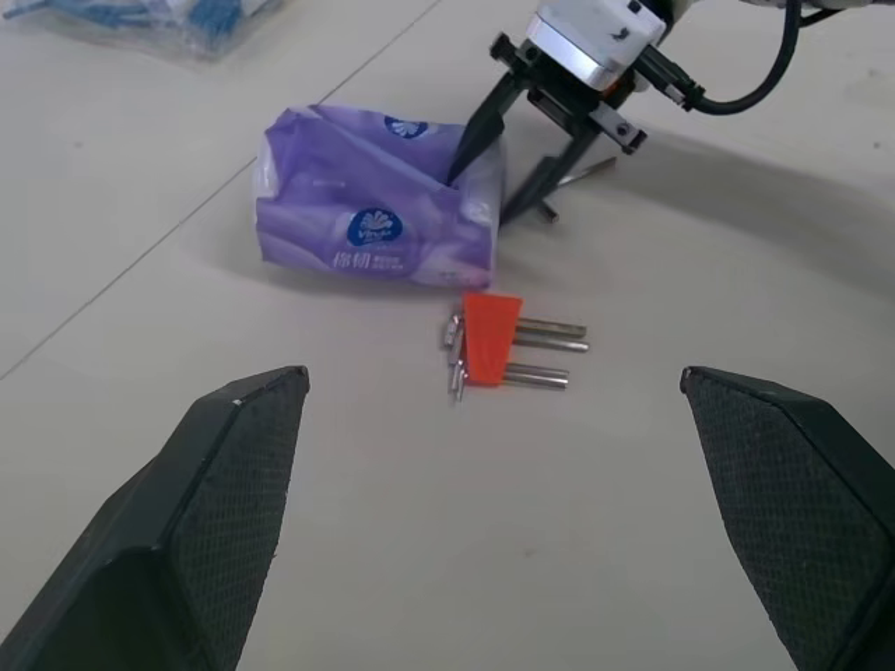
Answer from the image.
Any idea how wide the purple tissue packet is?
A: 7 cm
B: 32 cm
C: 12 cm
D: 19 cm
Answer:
C
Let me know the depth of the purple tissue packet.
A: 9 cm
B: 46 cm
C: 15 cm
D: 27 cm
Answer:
D
